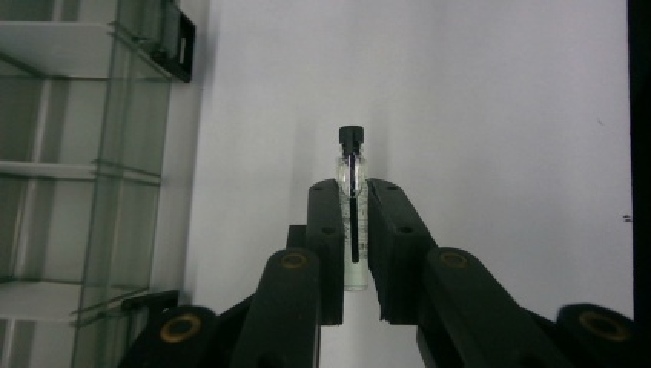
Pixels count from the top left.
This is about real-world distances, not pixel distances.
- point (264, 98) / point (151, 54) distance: 5 centimetres
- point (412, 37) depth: 14 centimetres
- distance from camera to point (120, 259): 12 centimetres
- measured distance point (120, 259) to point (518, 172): 16 centimetres
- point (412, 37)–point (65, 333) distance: 20 centimetres
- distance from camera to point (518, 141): 14 centimetres
